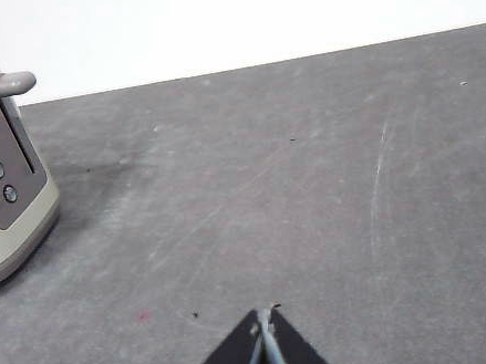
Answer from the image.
How far up or down in the gripper frame must the TCP shift to be aligned with the grey lever (cm)? Round it. Don't use digits. Up: four centimetres
Moving forward 60 centimetres along where it's aimed, does the hand stay short of the grey lever? True or false? False
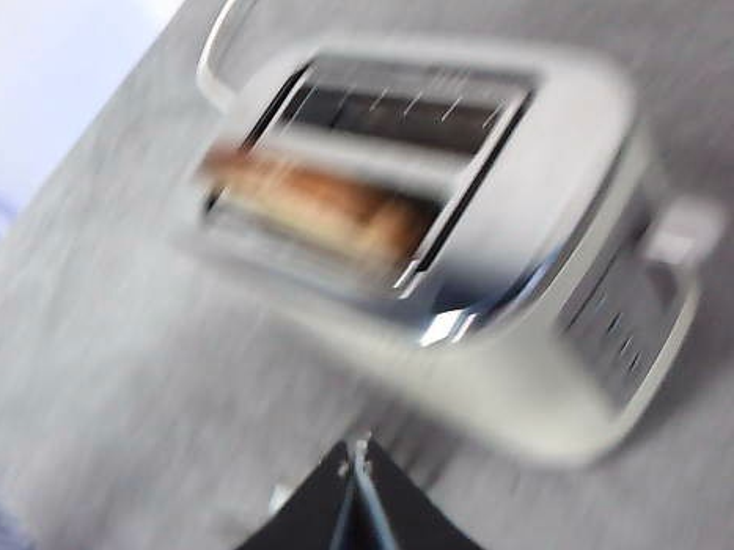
Moving forward 7 centimetres along where it's aimed, does the hand stay short of the toaster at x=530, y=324? True or false? True
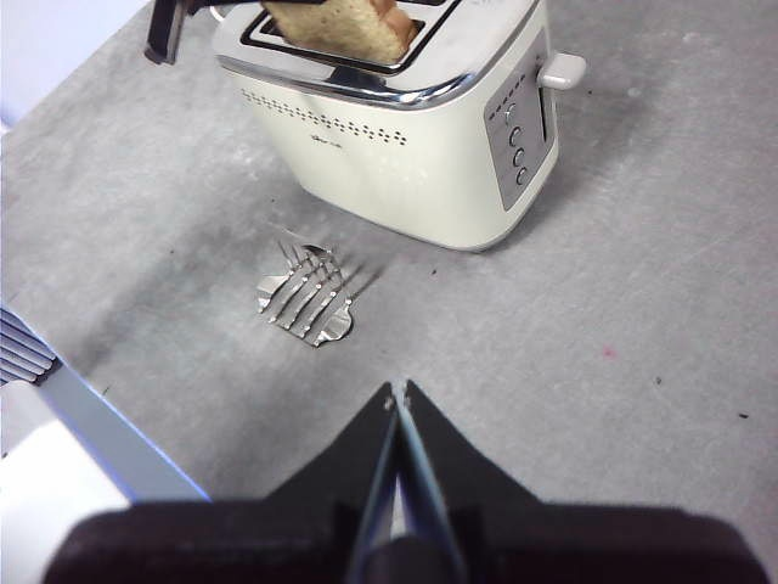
Moving forward 13 centimetres along where it's aimed, does the hand stay short of the toaster? True or false? True
